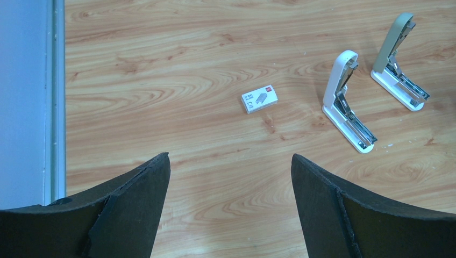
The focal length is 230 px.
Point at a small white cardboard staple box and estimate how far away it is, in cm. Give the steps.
Pixel: (258, 99)
Opposite edges: (244, 104), (275, 93)
Apparent size = √((275 - 244)² + (104 - 93)²) = 33 px
Actual size ≈ 5.6 cm
Distance = focal length · actual size / apparent size = 230 · 5.6 / 33 = 39.0 cm
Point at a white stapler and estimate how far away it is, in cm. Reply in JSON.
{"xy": [337, 111], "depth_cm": 37.4}
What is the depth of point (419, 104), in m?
0.41
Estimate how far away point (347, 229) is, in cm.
7.8
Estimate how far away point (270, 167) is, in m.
0.37
